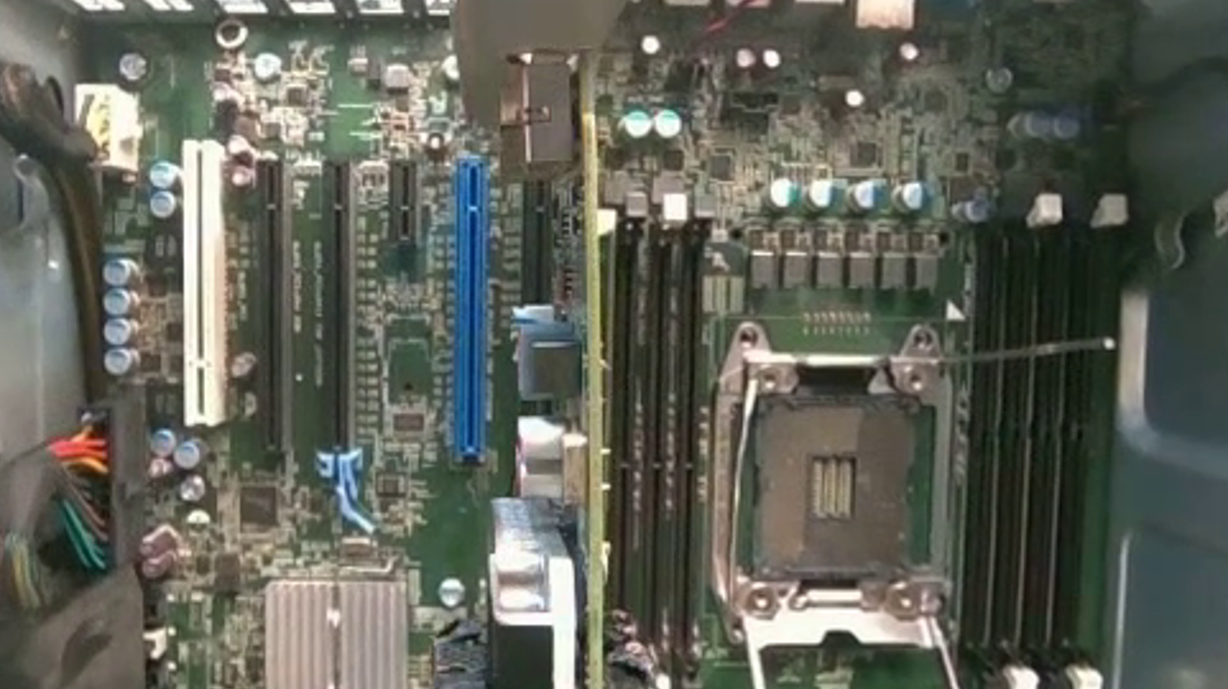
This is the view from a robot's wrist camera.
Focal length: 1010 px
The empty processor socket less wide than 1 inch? No.
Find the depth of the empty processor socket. 12.6 inches.
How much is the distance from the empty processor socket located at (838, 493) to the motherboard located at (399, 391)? 5.7 inches.
